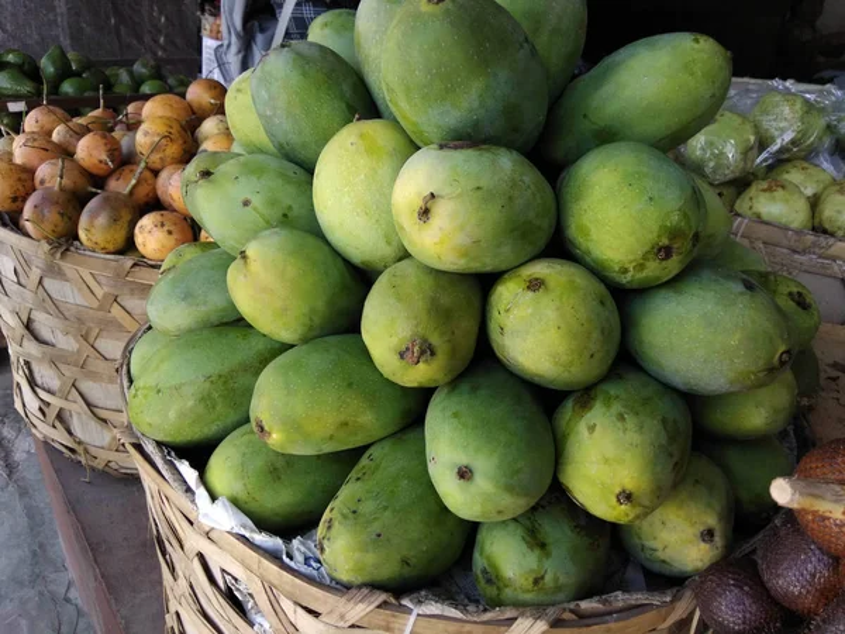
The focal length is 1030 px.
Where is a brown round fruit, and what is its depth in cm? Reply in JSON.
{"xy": [796, 568], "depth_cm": 59.6}
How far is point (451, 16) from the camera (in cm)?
62.6
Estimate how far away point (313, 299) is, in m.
0.686
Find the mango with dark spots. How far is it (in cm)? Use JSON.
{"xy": [330, 399], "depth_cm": 66.0}
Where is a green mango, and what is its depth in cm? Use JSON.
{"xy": [640, 97], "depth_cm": 69.2}
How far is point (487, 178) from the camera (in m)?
0.612
